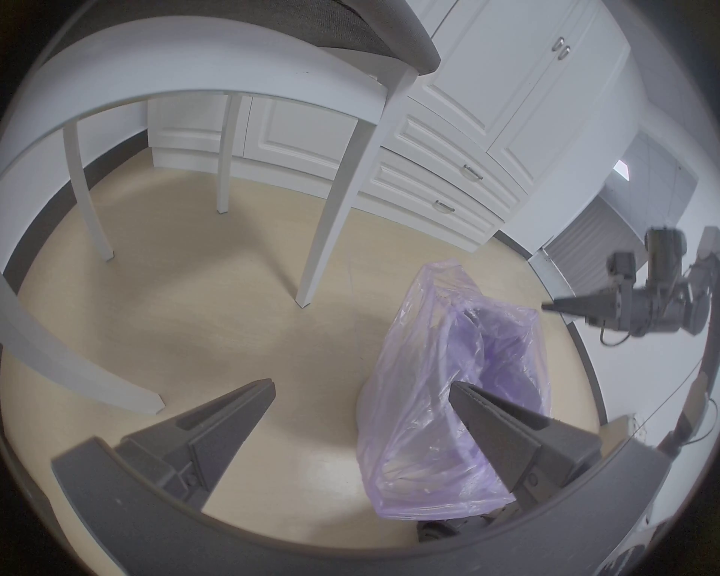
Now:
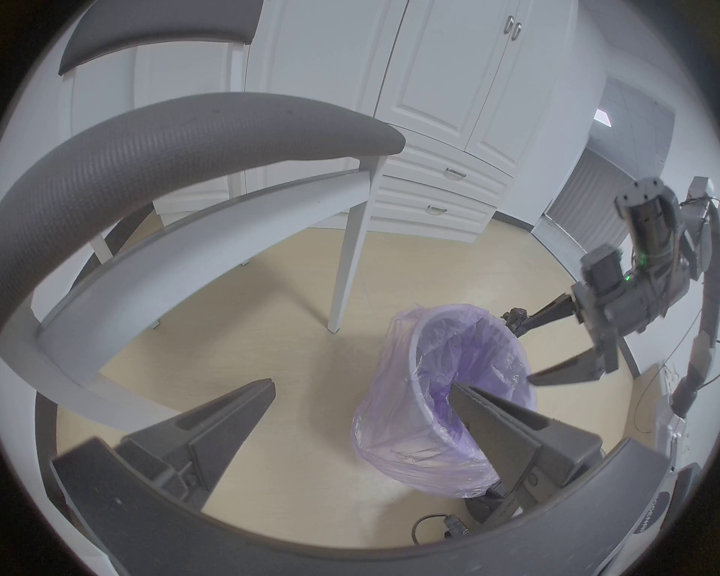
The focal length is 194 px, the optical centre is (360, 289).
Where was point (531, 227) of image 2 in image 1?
[529, 256]
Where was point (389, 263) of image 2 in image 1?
[383, 249]
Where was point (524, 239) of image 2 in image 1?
[520, 265]
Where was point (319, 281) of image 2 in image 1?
[300, 248]
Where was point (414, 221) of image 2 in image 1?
[418, 213]
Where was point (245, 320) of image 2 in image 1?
[203, 271]
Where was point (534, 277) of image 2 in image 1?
[525, 302]
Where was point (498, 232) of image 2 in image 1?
[497, 250]
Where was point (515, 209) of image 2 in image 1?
[518, 233]
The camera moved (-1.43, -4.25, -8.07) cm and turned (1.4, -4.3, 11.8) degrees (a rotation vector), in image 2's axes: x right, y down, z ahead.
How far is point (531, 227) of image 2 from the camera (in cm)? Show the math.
In image 1: (529, 256)
Lens distortion: too large to triangulate
Estimated depth ≈ 188.0 cm
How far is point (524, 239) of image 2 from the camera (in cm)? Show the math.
In image 1: (520, 265)
Lens distortion: too large to triangulate
Estimated depth ≈ 156.8 cm
